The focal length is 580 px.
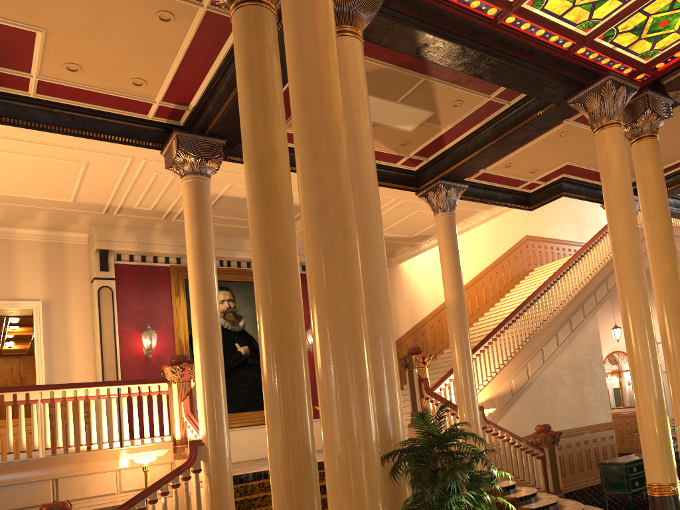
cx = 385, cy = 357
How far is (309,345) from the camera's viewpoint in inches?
527

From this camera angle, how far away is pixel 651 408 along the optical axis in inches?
270

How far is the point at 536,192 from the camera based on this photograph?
11.5m

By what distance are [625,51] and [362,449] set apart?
6.44 meters

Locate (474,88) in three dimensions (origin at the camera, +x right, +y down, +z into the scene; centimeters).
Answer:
(112, -353, 757)

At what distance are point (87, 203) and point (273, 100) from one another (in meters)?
6.99

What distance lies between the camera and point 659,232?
756 cm

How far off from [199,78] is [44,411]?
442 cm

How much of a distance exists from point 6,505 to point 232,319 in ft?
20.7

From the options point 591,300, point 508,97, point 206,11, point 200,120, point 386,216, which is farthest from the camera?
point 591,300

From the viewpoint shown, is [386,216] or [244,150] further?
[386,216]

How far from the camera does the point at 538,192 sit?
11488 millimetres

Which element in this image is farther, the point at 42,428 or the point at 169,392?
the point at 42,428

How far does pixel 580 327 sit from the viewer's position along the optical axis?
13667mm

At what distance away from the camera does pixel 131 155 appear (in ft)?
27.7

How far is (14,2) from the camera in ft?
17.2

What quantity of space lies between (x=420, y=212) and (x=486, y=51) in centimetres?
598

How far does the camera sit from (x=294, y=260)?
432 centimetres

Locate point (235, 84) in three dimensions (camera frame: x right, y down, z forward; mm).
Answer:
(-1733, -3076, 6501)

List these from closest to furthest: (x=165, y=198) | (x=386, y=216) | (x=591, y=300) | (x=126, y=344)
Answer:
(x=165, y=198)
(x=126, y=344)
(x=386, y=216)
(x=591, y=300)

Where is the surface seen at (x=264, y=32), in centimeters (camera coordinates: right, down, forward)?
(-96, -250, 444)

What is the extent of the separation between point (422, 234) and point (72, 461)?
918 cm

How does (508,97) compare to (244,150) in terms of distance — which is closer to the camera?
(244,150)
